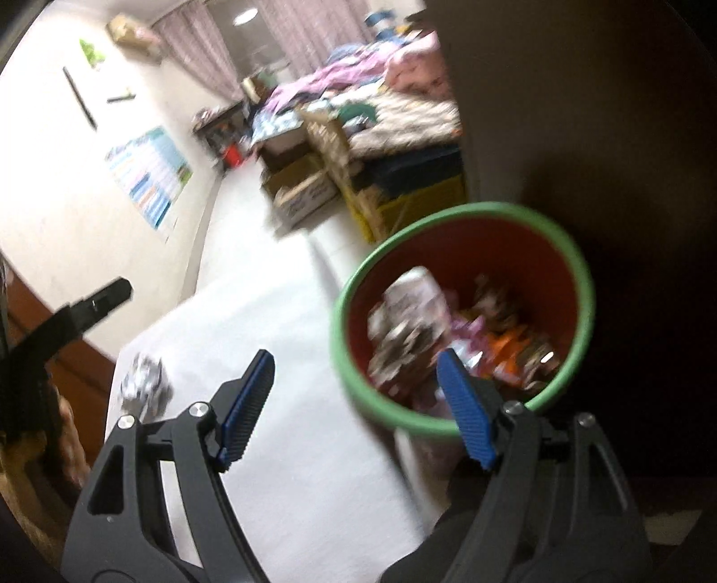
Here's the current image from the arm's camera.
camera to the point at (468, 163) distance pls
[A] 20.0 centimeters
[B] 30.8 centimeters
[C] 47.5 centimeters
-> [B]
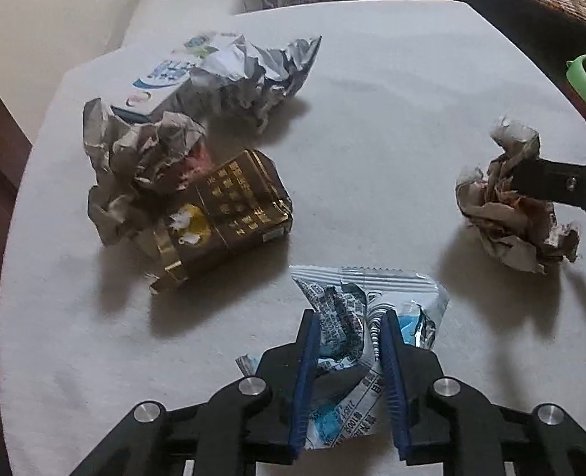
camera to the point at (505, 49) distance pls
[A] 29.4 centimeters
[B] 57.3 centimeters
-> [A]
